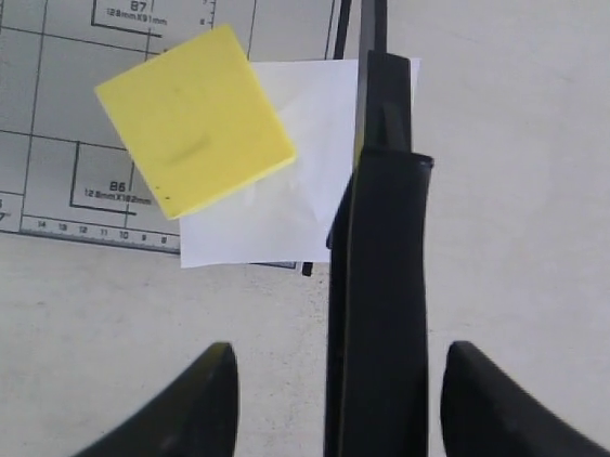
<question>Sweeping your eyes across from the right edge, would the yellow cube near column 196, row 120 be seen after or before the midpoint?
A: after B: before</question>
<answer>A</answer>
<question>Should a gripper that must stay clear of the cutter blade near column 379, row 326 avoid moving left from the yellow cube near column 196, row 120, as seen by the camera?
A: no B: yes</question>
<answer>A</answer>
<question>Which of the cutter blade near column 379, row 326 or the yellow cube near column 196, row 120 has the larger y coordinate if y increases upward in the image?
A: the yellow cube B: the cutter blade</question>
<answer>A</answer>
